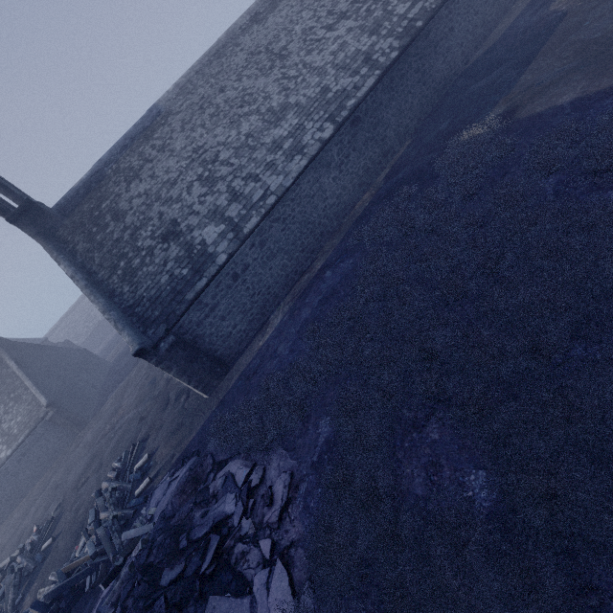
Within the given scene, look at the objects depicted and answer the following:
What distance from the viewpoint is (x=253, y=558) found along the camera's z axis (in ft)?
19.6

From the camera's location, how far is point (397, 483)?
15.8 feet

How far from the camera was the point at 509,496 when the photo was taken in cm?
371

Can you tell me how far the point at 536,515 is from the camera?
11.3 feet

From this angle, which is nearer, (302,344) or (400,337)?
(400,337)

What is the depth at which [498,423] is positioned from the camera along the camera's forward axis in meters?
4.20

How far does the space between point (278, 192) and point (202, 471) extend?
9.93 metres

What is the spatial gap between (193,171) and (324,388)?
10988mm

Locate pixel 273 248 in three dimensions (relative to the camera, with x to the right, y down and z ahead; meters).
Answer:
(-1.35, -2.36, 12.48)

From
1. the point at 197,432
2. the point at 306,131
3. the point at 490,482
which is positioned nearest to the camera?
the point at 490,482

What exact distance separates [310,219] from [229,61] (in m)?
9.79

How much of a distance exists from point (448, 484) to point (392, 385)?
6.21 ft

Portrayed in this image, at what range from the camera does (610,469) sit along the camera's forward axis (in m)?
3.26

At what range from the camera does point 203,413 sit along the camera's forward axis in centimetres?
1152

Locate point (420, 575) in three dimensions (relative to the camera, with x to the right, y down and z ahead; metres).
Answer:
(1.40, 3.30, 3.77)

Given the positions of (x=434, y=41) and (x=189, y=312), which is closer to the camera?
(x=189, y=312)

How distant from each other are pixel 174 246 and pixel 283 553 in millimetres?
10687

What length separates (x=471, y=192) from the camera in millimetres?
8227

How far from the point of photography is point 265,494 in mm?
6617

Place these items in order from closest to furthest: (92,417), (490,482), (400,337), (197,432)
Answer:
(490,482) < (400,337) < (197,432) < (92,417)

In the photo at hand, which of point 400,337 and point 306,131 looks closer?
point 400,337

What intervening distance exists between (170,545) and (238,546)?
1.96 meters

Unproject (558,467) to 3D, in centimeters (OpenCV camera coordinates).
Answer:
(299, 191, 363)
